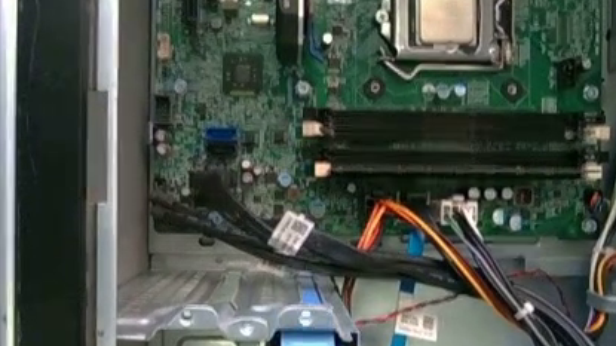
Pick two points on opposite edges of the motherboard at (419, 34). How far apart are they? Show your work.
True size ~ 24.4 cm
Edge pixels: (156, 34), (604, 34)
Size in pixels = 604 - 156 = 448 px
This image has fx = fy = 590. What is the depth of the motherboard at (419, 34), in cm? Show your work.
Distance = focal length * true size / size in pixels = 590 * 24.4 / 448 = 32.1 cm
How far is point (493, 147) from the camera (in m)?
0.312
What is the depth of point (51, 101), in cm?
16.1
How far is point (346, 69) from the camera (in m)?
0.318
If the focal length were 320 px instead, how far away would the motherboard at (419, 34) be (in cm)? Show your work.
Distance = focal length * true size / size in pixels = 320 * 24.4 / 448 = 17.4 cm
